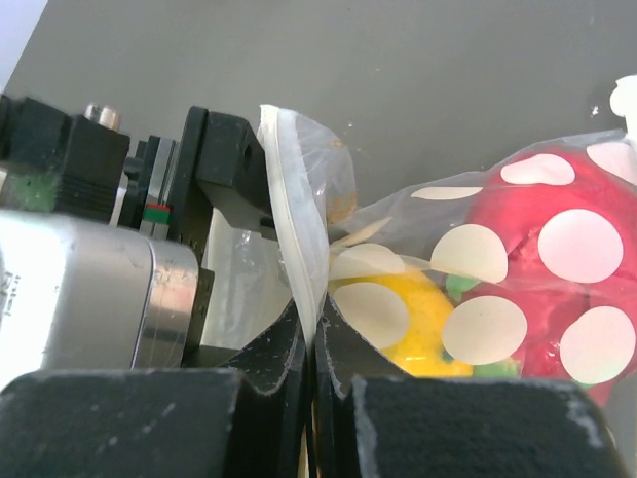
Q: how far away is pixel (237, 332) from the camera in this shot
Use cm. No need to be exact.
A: 32
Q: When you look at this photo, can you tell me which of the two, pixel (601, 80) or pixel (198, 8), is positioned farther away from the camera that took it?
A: pixel (198, 8)
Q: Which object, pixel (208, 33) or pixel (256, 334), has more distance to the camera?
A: pixel (208, 33)
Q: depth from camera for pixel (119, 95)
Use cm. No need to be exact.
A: 41
